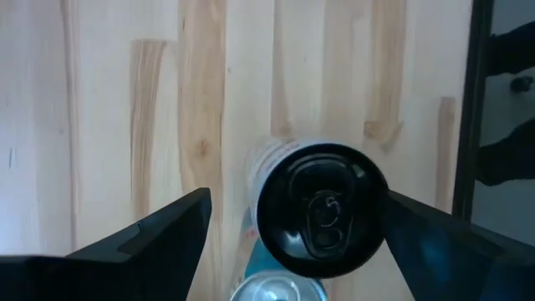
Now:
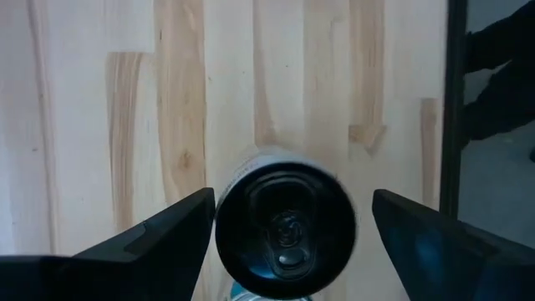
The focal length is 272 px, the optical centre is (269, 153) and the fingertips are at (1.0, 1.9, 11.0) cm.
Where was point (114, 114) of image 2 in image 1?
[135, 102]
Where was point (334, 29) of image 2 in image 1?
[355, 26]
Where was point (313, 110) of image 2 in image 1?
[329, 105]
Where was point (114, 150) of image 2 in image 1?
[134, 138]
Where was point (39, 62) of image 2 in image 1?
[69, 48]
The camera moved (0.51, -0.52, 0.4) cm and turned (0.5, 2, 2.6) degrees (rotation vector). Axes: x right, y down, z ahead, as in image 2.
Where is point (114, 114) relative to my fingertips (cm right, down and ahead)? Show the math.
Match in image 1: (135, 102)
Lens distortion: small
Without the rotation = (135, 102) rotated by (-0.5, -2, -2.6) degrees = (121, 110)
Shift in x = 121 − 114 = 7 px, too small to triangulate
Depth by eye ≈ 24.1 cm
Right of the camera ≈ -13.9 cm
Down from the camera ≈ -3.4 cm
From the fingertips = (right, down, depth) − fingertips = (-13.9, -3.4, 24.1) − (1.0, 1.9, 11.0) = (-14.9, -5.3, 13.1) cm
Between the fingers? no
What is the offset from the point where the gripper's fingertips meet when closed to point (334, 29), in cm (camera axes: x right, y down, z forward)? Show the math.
Match in image 1: (355, 26)
Lens distortion: small
Without the rotation = (355, 26) rotated by (-0.5, -2, -2.6) degrees = (339, 27)
Shift in x = 339 − 334 = 5 px, too small to triangulate
Depth by eye ≈ 25.1 cm
Right of the camera = (x − centre x) × depth ÷ focal length = (334 − 269) × 25.1 ÷ 272 = 6.0 cm
Down from the camera = (y − centre y) × depth ÷ focal length = (29 − 153) × 25.1 ÷ 272 = -11.4 cm
From the fingertips = (right, down, depth) − fingertips = (6.0, -11.4, 25.1) − (1.0, 1.9, 11.0) = (5.0, -13.3, 14.1) cm
Between the fingers? no
